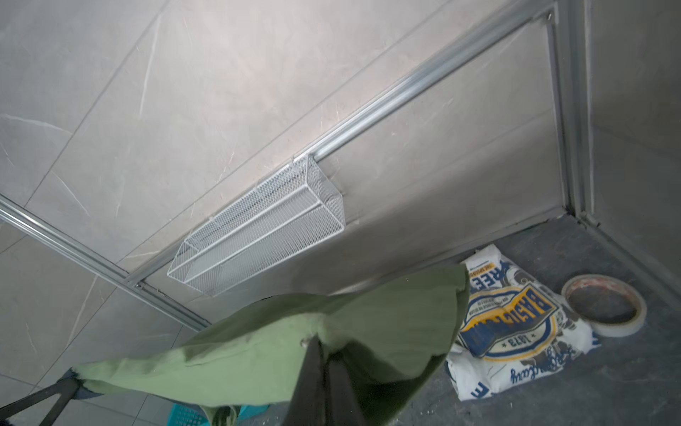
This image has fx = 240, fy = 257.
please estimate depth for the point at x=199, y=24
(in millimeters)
382mm

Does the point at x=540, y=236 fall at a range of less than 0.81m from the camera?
Yes

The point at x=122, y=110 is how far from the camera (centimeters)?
46.9cm

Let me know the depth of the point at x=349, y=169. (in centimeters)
52.4cm

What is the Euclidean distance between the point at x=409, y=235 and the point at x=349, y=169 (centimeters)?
24.7cm

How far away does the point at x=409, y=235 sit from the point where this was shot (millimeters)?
630mm

